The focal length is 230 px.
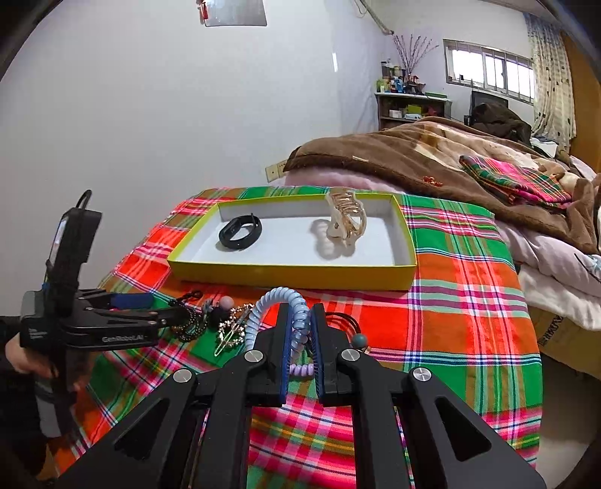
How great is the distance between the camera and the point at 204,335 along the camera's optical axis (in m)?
0.200

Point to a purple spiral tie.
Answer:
(300,370)

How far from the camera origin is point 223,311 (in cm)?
20.3

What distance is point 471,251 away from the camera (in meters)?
0.234

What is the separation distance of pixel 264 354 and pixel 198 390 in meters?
0.028

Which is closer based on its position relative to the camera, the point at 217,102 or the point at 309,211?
the point at 309,211

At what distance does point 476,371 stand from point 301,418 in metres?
0.143

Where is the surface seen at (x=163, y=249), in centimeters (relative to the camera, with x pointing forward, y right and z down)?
(33.1, -22.0, -0.6)

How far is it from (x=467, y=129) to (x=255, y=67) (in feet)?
4.713

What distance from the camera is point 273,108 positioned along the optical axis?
1.118 m

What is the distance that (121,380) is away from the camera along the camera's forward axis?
6.09 inches

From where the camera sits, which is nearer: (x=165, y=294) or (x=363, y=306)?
(x=363, y=306)

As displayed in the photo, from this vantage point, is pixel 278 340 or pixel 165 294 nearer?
pixel 278 340

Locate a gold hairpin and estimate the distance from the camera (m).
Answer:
(231,331), 0.191 m

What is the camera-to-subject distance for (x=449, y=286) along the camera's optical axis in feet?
0.657

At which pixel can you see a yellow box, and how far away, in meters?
(293,276), 0.221 meters

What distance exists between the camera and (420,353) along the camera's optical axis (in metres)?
0.155

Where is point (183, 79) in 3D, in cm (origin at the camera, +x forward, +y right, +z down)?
(70.7, -50.4, -75.6)

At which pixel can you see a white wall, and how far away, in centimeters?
[150,112], 67.4 centimeters

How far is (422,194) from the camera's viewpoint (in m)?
0.427

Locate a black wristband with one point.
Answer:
[240, 231]

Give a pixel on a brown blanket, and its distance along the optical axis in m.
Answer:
(431, 150), 0.612 m

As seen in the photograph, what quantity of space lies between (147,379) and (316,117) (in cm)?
162.6
